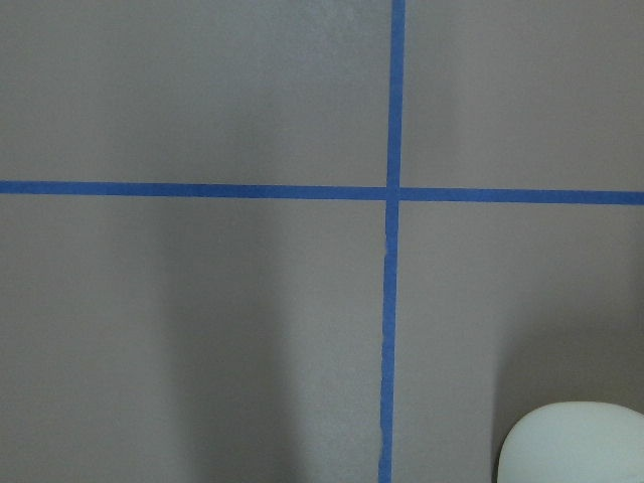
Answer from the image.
the surface at (376,149) observed depth ... 35.4 centimeters
the surface at (388,142) observed depth ... 35.3 centimeters
the surface at (131,309) observed depth ... 36.2 centimeters
the surface at (269,263) observed depth ... 35.9 centimeters
